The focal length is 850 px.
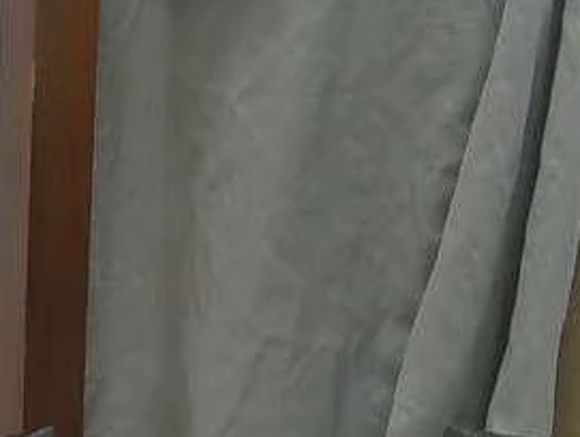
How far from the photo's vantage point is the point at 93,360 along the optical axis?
0.449 m

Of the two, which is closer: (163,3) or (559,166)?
(559,166)

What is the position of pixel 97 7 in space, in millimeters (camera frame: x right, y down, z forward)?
(-95, -103, 409)

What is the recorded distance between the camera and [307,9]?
37.0 cm

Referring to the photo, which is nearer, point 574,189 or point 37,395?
point 574,189

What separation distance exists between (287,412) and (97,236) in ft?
0.494

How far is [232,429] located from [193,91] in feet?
0.537

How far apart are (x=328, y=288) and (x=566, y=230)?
0.326 ft

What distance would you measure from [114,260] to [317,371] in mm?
143

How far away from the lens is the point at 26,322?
0.407 meters

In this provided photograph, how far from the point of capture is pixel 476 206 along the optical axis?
322mm

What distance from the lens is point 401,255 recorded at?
0.361 metres

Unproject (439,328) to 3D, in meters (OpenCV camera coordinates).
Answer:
(0.055, 0.042, 0.321)

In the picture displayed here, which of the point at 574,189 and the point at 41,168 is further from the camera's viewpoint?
the point at 41,168

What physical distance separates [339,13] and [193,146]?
98 millimetres

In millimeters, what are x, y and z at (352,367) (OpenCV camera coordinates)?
(26, 64, 363)

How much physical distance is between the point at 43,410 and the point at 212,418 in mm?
93

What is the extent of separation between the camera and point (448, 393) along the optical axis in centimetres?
31.6

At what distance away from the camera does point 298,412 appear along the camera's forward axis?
1.196ft

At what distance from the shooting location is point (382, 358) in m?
0.361

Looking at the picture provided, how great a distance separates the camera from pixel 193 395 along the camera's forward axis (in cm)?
40.0
